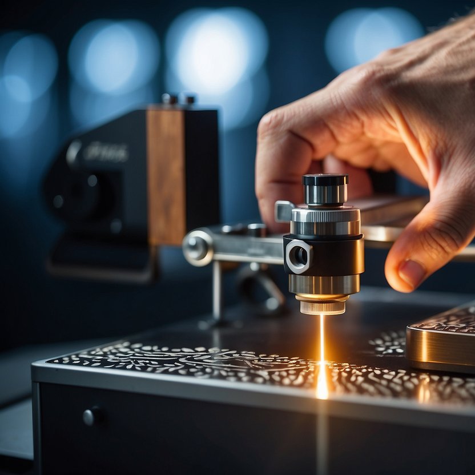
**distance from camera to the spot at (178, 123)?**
Around 58.3 cm.

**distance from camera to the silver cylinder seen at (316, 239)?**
Around 47.7 cm.

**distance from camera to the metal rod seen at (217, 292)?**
Around 58.3 cm.

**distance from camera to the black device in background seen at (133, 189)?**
Around 60.4 cm.

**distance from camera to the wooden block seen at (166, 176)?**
Around 59.1 cm.

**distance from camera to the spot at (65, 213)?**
Around 62.7 cm.

